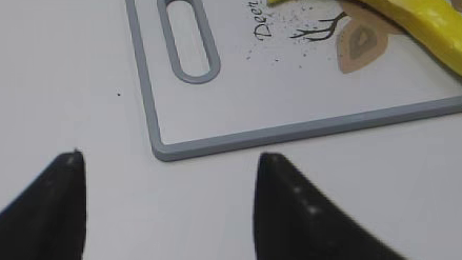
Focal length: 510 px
the board at pixel <242, 135> lateral displacement from the fingertips = right 56 mm
the board at pixel <242, 135> along-axis offset from the jaw tips = 232 mm
